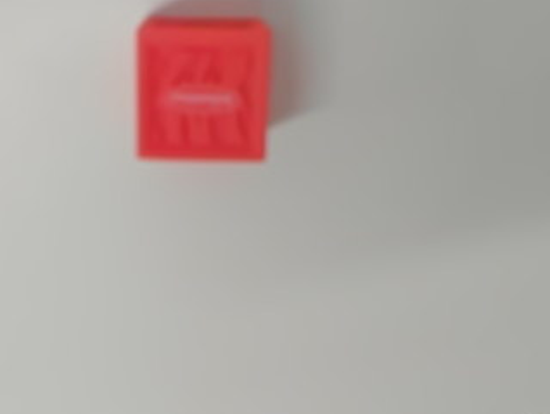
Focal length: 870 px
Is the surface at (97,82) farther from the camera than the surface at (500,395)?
Nope.
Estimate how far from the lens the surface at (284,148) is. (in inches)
16 inches.
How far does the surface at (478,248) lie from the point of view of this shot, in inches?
17 inches.
